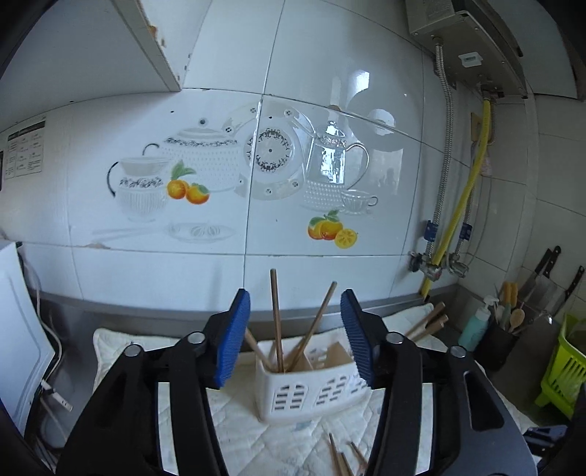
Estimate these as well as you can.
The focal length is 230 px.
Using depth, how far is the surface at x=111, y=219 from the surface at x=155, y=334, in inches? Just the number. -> 8.2
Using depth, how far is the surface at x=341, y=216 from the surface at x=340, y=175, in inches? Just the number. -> 2.8
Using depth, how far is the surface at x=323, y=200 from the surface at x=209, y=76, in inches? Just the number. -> 10.7
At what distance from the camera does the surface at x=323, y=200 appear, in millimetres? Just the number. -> 366
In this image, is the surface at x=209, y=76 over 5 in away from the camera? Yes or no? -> Yes
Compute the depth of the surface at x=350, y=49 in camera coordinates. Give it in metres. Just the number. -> 0.294
